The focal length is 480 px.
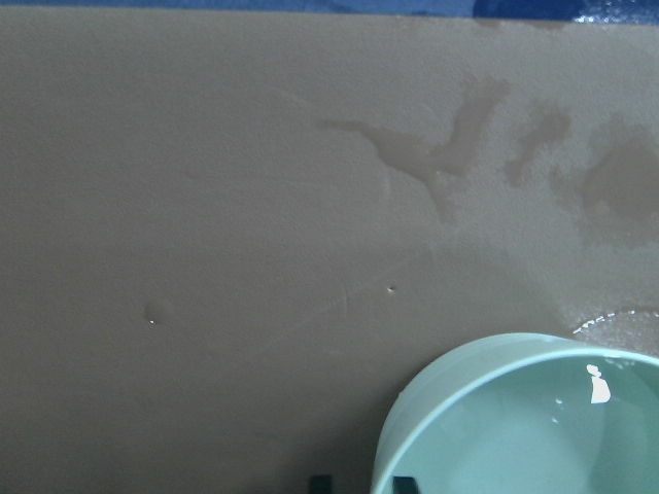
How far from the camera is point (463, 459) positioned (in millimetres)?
177

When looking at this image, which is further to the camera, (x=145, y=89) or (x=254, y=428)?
(x=254, y=428)

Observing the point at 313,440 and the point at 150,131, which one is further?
the point at 313,440

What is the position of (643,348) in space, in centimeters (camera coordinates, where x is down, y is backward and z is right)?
(3.7, -17.7, 11.6)

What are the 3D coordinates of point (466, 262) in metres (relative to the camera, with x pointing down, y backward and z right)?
(0.005, -0.168, 0.048)

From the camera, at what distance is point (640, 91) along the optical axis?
0.161 metres

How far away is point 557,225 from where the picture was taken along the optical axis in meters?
0.167

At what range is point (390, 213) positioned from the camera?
164mm

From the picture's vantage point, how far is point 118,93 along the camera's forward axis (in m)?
0.152

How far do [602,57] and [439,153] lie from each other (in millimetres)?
63

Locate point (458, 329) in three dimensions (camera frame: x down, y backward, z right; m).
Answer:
(0.029, -0.172, 0.046)

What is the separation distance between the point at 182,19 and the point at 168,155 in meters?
0.043

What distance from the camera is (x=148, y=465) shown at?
0.174m

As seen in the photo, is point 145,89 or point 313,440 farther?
point 313,440

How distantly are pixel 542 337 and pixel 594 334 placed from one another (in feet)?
0.067

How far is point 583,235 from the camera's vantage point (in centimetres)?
16.8

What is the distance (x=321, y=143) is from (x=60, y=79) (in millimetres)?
85

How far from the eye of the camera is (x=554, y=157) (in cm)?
16.3

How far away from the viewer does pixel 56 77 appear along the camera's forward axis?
150mm

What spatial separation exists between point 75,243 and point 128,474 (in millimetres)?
86

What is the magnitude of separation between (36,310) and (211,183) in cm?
7.4
